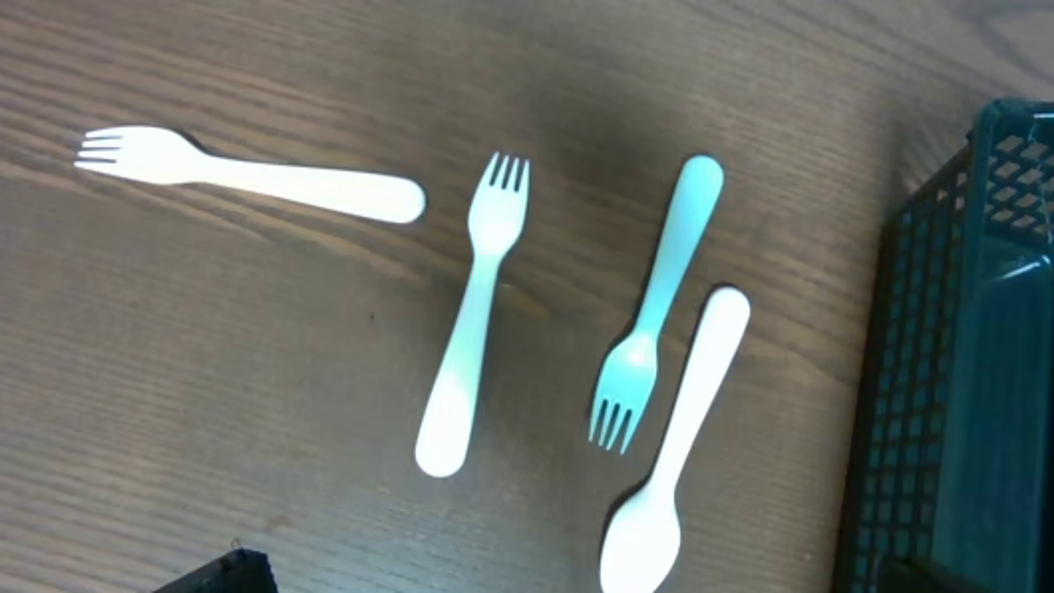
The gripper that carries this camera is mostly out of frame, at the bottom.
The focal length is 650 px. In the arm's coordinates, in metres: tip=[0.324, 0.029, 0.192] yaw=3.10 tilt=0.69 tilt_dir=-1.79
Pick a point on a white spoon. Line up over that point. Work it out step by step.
White spoon: at (641, 538)
Going straight down, the gripper lands at: (500, 529)
Offset right in the image ≈ 0.063 m
Offset up in the image ≈ -0.003 m
Image right, in the arm's axes = (cos(yaw), sin(yaw)) = (cos(3.10), sin(3.10)) = (-0.999, 0.042)
Image up, in the arm's axes = (-sin(yaw), cos(yaw)) = (-0.042, -0.999)
Move = offset right * image right + offset up * image up = 0.063 * (-0.999, 0.042) + (-0.003) * (-0.042, -0.999) = (-0.063, 0.006) m
New position = tip + move = (0.324, 0.029) + (-0.063, 0.006) = (0.261, 0.035) m
Length of the move = sqrt((-0.063)^2 + 0.006^2) = 0.063 m
Lined up before moving (within 0.02 m)? 0.063 >= 0.02, so no
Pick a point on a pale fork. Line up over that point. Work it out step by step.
Pale fork: at (496, 215)
Going straight down, the gripper lands at: (500, 529)
Offset right in the image ≈ -0.007 m
Offset up in the image ≈ 0.147 m
Image right, in the arm's axes = (cos(yaw), sin(yaw)) = (cos(3.10), sin(3.10)) = (-0.999, 0.042)
Image up, in the arm's axes = (-sin(yaw), cos(yaw)) = (-0.042, -0.999)
Move = offset right * image right + offset up * image up = -0.007 * (-0.999, 0.042) + 0.147 * (-0.042, -0.999) = (0.001, -0.147) m
New position = tip + move = (0.324, 0.029) + (0.001, -0.147) = (0.325, -0.118) m
Length of the move = sqrt(0.001^2 + (-0.147)^2) = 0.147 m
Lined up before moving (within 0.02 m)? 0.147 >= 0.02, so no
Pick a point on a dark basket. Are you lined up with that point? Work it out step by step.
Dark basket: at (1027, 460)
Going straight down, the gripper lands at: (500, 529)
Offset right in the image ≈ 0.266 m
Offset up in the image ≈ 0.035 m
Image right, in the arm's axes = (cos(yaw), sin(yaw)) = (cos(3.10), sin(3.10)) = (-0.999, 0.042)
Image up, in the arm's axes = (-sin(yaw), cos(yaw)) = (-0.042, -0.999)
Move = offset right * image right + offset up * image up = 0.266 * (-0.999, 0.042) + 0.035 * (-0.042, -0.999) = (-0.267, -0.024) m
New position = tip + move = (0.324, 0.029) + (-0.267, -0.024) = (0.057, 0.005) m
Length of the move = sqrt((-0.267)^2 + (-0.024)^2) = 0.268 m
Lined up (within 0.02 m)? 0.268 >= 0.02, so no
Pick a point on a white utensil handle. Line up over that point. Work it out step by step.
White utensil handle: at (726, 317)
Going straight down, the gripper lands at: (500, 529)
Offset right in the image ≈ 0.108 m
Offset up in the image ≈ 0.103 m
Image right, in the arm's axes = (cos(yaw), sin(yaw)) = (cos(3.10), sin(3.10)) = (-0.999, 0.042)
Image up, in the arm's axes = (-sin(yaw), cos(yaw)) = (-0.042, -0.999)
Move = offset right * image right + offset up * image up = 0.108 * (-0.999, 0.042) + 0.103 * (-0.042, -0.999) = (-0.112, -0.098) m
New position = tip + move = (0.324, 0.029) + (-0.112, -0.098) = (0.212, -0.069) m
Length of the move = sqrt((-0.112)^2 + (-0.098)^2) = 0.149 m
Lined up before moving (within 0.02 m)? 0.149 >= 0.02, so no
